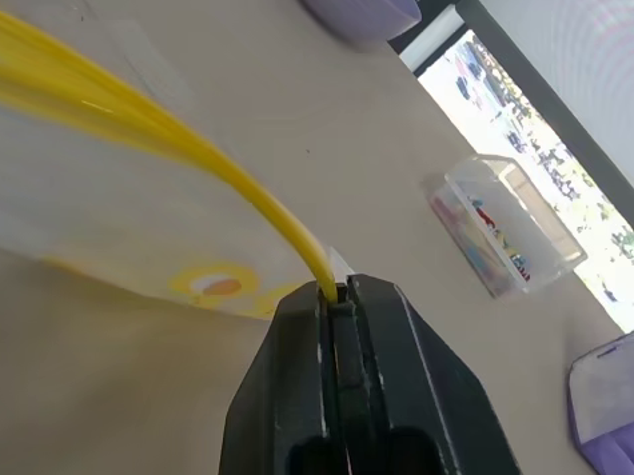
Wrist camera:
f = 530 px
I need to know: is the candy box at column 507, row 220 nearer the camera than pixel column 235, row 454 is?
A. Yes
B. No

B

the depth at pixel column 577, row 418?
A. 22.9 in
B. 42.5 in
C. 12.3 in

C

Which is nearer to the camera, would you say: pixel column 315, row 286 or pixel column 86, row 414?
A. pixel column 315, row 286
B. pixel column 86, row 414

A

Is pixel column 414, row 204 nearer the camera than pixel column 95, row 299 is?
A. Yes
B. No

B

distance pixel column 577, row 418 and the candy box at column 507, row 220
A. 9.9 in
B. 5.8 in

B

